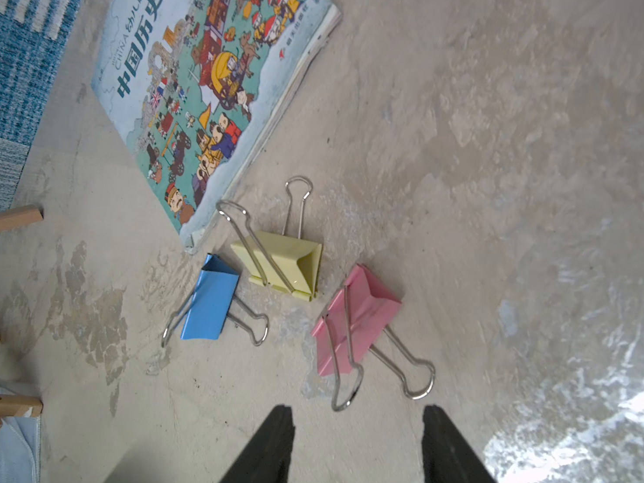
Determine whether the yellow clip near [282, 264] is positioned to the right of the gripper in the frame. no
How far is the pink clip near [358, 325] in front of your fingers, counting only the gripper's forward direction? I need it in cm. approximately 6.4 cm
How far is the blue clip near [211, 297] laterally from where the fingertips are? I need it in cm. 10.3 cm to the left
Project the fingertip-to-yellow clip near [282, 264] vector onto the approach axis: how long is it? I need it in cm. approximately 9.0 cm
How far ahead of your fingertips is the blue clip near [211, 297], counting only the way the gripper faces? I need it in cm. approximately 10.9 cm
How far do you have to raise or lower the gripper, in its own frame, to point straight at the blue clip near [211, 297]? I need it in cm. 2.7 cm down
